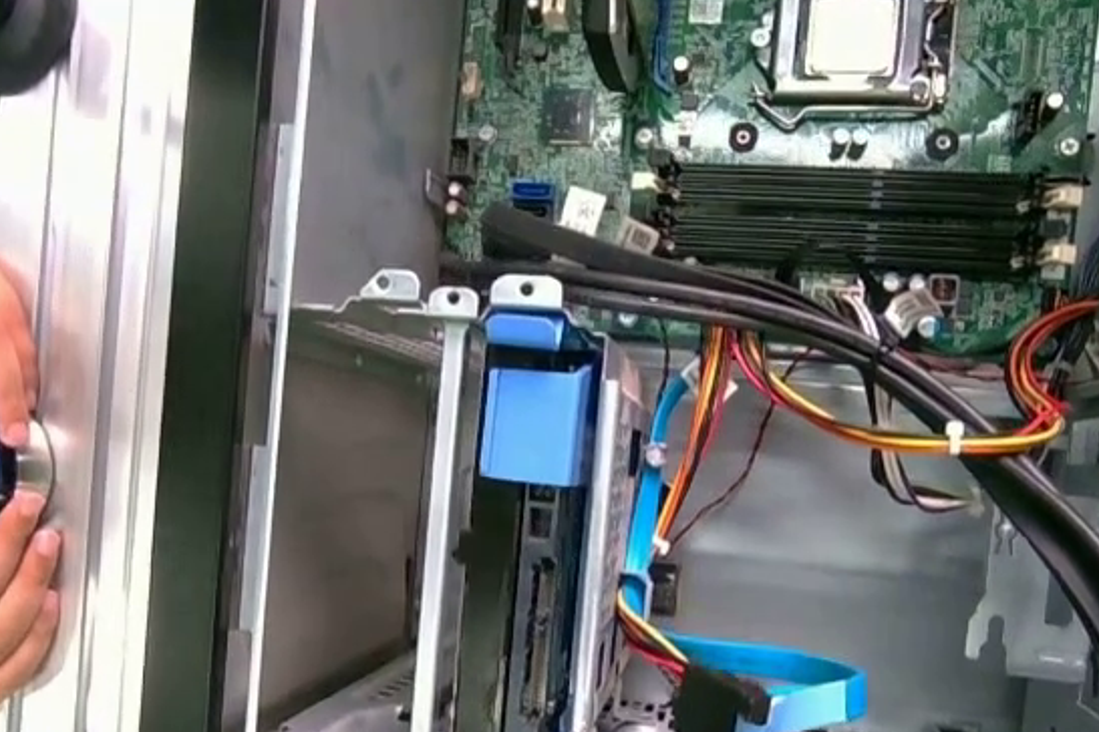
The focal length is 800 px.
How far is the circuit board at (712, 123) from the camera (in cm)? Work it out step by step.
Actual size ≈ 24.7 cm
Endpoints: (457, 123), (1085, 123)
Size in the image = 1085 − 457 = 628 px
Depth = focal length × actual size / size in the image = 800 × 24.7 / 628 = 31.5 cm
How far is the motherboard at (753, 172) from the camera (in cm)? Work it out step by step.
Actual size ≈ 24.6 cm
Endpoints: (447, 172), (1083, 172)
Size in the image = 1083 − 447 = 636 px
Depth = focal length × actual size / size in the image = 800 × 24.6 / 636 = 30.9 cm
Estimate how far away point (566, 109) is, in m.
0.329
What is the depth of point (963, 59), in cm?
30.2
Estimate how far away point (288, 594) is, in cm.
24.2
